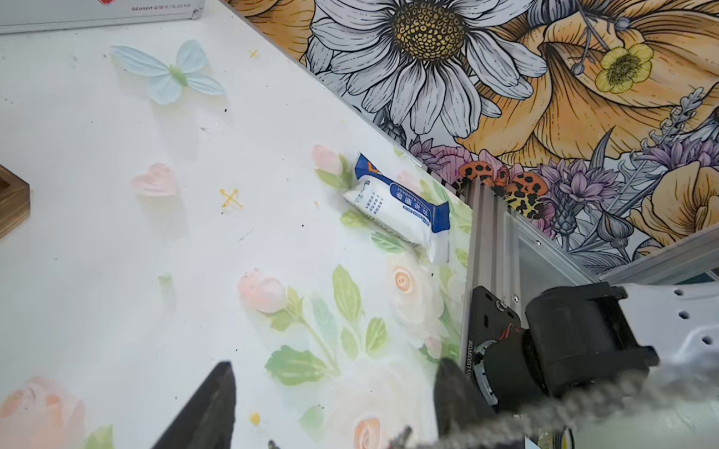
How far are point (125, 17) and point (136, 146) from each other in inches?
6.31

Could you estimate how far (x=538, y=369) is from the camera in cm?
36.7

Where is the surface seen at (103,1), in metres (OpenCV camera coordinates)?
(-0.259, -0.211, 0.339)

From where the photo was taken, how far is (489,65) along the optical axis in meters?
0.525

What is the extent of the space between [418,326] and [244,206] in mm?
214

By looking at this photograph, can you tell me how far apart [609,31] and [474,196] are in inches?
10.71

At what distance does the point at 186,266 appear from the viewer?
30.2 centimetres

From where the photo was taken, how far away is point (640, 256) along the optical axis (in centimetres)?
64.8

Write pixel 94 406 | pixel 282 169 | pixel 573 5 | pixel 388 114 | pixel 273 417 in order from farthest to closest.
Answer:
pixel 388 114 → pixel 573 5 → pixel 282 169 → pixel 273 417 → pixel 94 406

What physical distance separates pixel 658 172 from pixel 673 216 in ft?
0.260

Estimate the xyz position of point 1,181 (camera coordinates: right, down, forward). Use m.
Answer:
(-0.228, -0.026, 0.223)

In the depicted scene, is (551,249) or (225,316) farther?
(551,249)

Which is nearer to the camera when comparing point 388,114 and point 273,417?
point 273,417

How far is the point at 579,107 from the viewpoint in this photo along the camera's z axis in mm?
528

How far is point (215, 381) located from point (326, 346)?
260 millimetres

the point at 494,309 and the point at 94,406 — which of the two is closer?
the point at 94,406

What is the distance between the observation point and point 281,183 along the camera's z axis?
1.303 feet

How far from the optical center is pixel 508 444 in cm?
7.5

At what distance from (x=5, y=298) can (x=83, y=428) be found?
0.090 metres

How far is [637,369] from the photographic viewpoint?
30.2 cm

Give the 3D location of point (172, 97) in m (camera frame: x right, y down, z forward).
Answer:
(-0.198, -0.125, 0.370)

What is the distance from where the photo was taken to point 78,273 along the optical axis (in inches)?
10.12

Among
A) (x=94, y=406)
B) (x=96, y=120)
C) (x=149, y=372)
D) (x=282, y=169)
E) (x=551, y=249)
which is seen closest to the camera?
(x=94, y=406)
